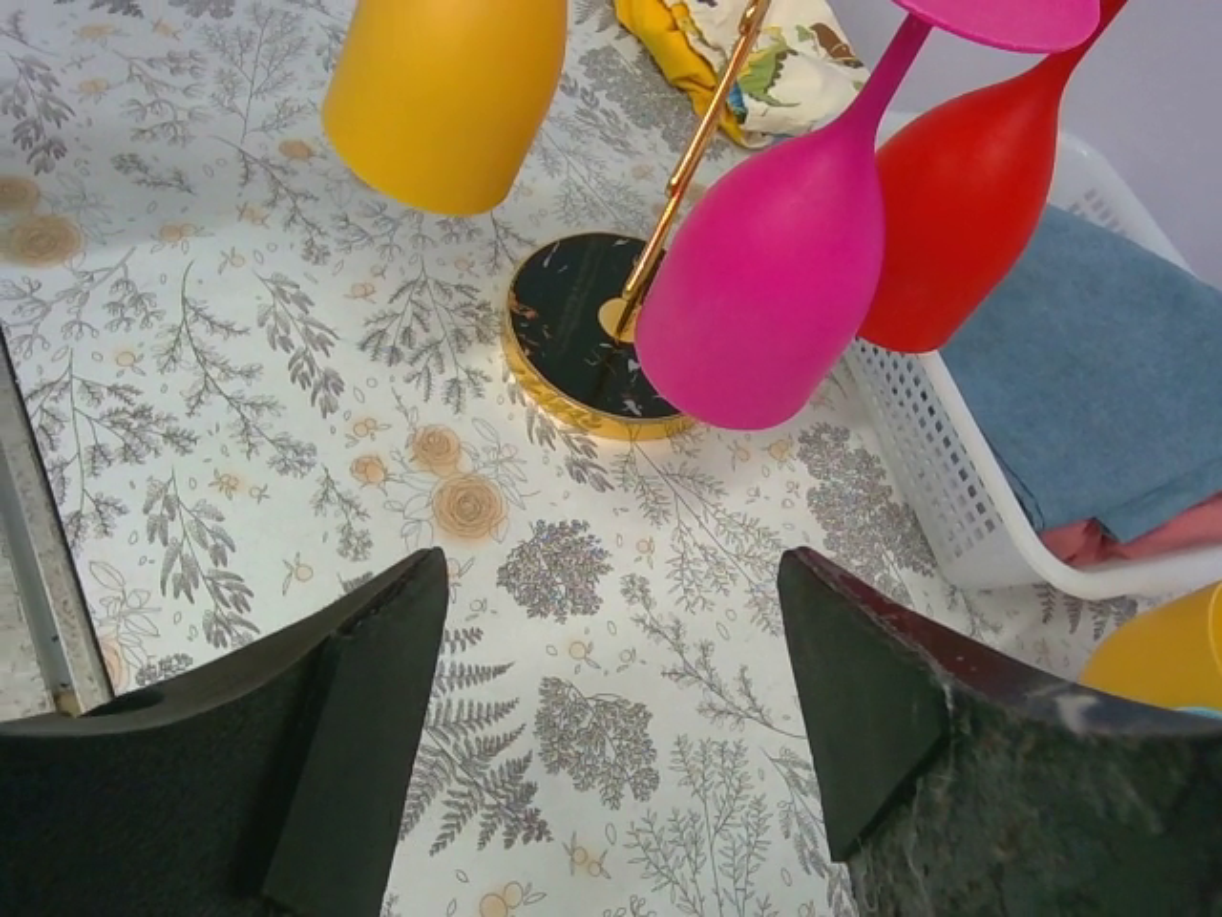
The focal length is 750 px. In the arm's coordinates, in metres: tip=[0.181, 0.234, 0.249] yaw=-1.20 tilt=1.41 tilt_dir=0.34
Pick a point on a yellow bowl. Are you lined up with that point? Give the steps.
Yellow bowl: at (1159, 660)
Where the gripper would land, going straight down: (498, 761)
Offset right in the picture ~ 0.253 m
Offset up in the picture ~ 0.028 m
Picture right, in the arm's axes = (cos(yaw), sin(yaw)) = (cos(-1.20), sin(-1.20)) = (0.362, -0.932)
Picture up, in the arm's axes = (-sin(yaw), cos(yaw)) = (0.932, 0.362)
Move = offset right * picture right + offset up * picture up = 0.253 * (0.362, -0.932) + 0.028 * (0.932, 0.362) = (0.118, -0.226) m
New position = tip + move = (0.181, 0.234) + (0.118, -0.226) = (0.299, 0.008) m
Length of the move = sqrt(0.118**2 + (-0.226)**2) = 0.255 m
Lined up (within 0.02 m)? 0.255 >= 0.02, so no
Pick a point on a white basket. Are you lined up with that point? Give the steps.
White basket: at (986, 545)
Where the gripper would land, going straight down: (498, 761)
Offset right in the picture ~ 0.249 m
Offset up in the picture ~ 0.111 m
Picture right, in the arm's axes = (cos(yaw), sin(yaw)) = (cos(-1.20), sin(-1.20)) = (0.362, -0.932)
Picture up, in the arm's axes = (-sin(yaw), cos(yaw)) = (0.932, 0.362)
Move = offset right * picture right + offset up * picture up = 0.249 * (0.362, -0.932) + 0.111 * (0.932, 0.362) = (0.194, -0.192) m
New position = tip + move = (0.181, 0.234) + (0.194, -0.192) = (0.375, 0.042) m
Length of the move = sqrt(0.194**2 + (-0.192)**2) = 0.273 m
Lined up (within 0.02 m)? 0.273 >= 0.02, so no
